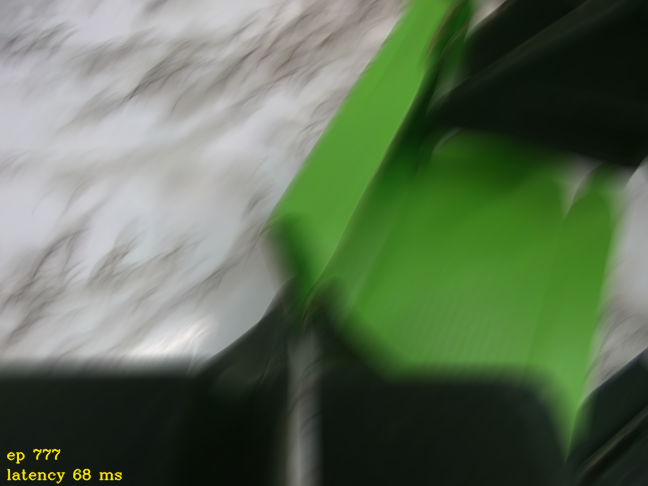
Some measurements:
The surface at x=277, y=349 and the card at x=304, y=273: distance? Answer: 0.030 m
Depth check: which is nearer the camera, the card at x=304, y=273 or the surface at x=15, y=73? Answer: The card at x=304, y=273
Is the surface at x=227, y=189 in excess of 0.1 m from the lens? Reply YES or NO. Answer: YES
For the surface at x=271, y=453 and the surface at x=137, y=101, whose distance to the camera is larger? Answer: The surface at x=137, y=101
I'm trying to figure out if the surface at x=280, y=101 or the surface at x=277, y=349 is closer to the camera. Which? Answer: The surface at x=277, y=349
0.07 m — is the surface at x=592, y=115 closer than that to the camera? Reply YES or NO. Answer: NO
